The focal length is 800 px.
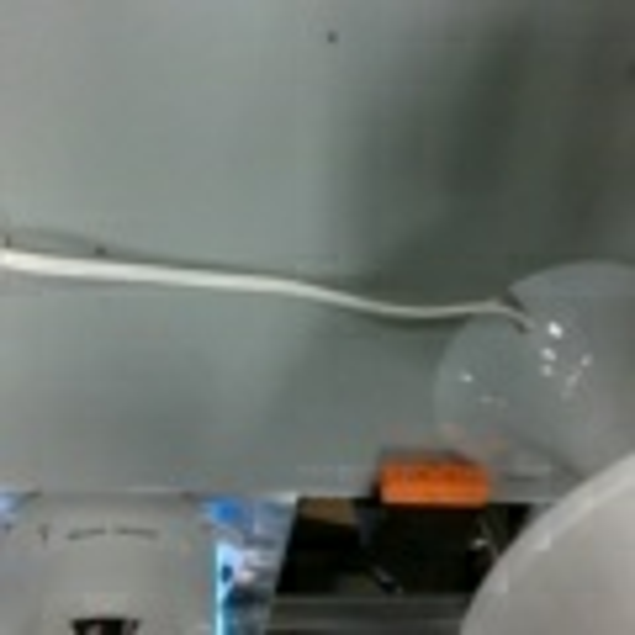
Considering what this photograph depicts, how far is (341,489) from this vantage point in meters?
0.426

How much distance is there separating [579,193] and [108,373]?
0.224 metres

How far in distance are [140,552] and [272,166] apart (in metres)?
0.282

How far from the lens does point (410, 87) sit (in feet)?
1.033

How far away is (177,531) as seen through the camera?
0.522 metres

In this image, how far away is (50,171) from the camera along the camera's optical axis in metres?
0.308

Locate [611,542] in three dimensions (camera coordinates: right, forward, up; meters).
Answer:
(0.085, 0.256, -0.063)

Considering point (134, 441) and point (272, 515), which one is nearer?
point (134, 441)

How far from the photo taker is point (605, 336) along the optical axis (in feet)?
1.274

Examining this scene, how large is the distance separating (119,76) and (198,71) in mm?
29

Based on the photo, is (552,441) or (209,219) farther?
(552,441)

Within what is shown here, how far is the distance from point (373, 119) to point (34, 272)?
15.0cm

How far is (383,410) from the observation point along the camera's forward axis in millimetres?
402

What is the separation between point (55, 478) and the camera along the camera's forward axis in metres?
0.388

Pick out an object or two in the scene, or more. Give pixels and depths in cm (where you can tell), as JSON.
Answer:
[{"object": "white cable", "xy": [240, 283]}, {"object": "orange block", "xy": [425, 478], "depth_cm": 42.2}]

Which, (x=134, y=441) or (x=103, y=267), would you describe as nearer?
(x=103, y=267)

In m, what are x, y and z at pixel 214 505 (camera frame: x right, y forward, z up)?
(-0.091, 0.563, -0.114)

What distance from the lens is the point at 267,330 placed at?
36.4 cm
